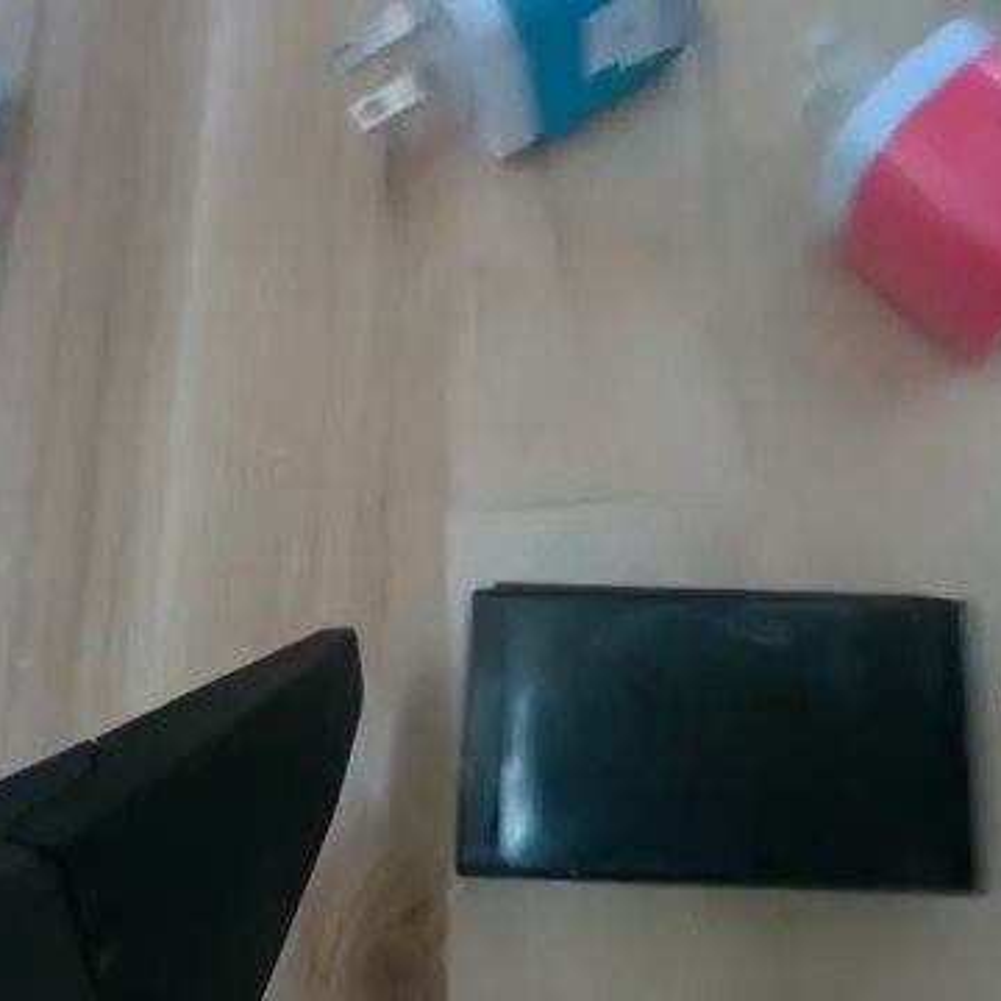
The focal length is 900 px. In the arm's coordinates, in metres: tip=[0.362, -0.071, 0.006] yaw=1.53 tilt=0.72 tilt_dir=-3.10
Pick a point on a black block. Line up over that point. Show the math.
Black block: pixel (715, 735)
Going straight down, the gripper lands at: (701, 665)
Error right in the picture ≈ 0.001 m
Error up in the picture ≈ -0.009 m
Picture right, in the arm's axes = (cos(yaw), sin(yaw)) = (cos(1.53), sin(1.53)) = (0.041, 0.999)
Picture up, in the arm's axes = (-sin(yaw), cos(yaw)) = (-0.999, 0.041)
Move = error right * picture right + error up * picture up = 0.001 * (0.041, 0.999) + (-0.009) * (-0.999, 0.041) = (0.009, 0.001) m
Target = tip + move = (0.362, -0.071) + (0.009, 0.001) = (0.371, -0.070) m
Length of the move = sqrt(0.009^2 + 0.001^2) = 0.009 m
Lined up to begin with (within 0.02 m)? 0.009 < 0.02, so yes
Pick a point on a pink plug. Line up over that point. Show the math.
Pink plug: pixel (988, 179)
Going straight down, the gripper lands at: (701, 665)
Error right in the picture ≈ 0.039 m
Error up in the picture ≈ 0.059 m
Picture right, in the arm's axes = (cos(yaw), sin(yaw)) = (cos(1.53), sin(1.53)) = (0.041, 0.999)
Picture up, in the arm's axes = (-sin(yaw), cos(yaw)) = (-0.999, 0.041)
Move = error right * picture right + error up * picture up = 0.039 * (0.041, 0.999) + 0.059 * (-0.999, 0.041) = (-0.057, 0.041) m
Target = tip + move = (0.362, -0.071) + (-0.057, 0.041) = (0.305, -0.030) m
Length of the move = sqrt((-0.057)^2 + 0.041^2) = 0.070 m
Lined up to begin with (within 0.02 m)? 0.070 >= 0.02, so no
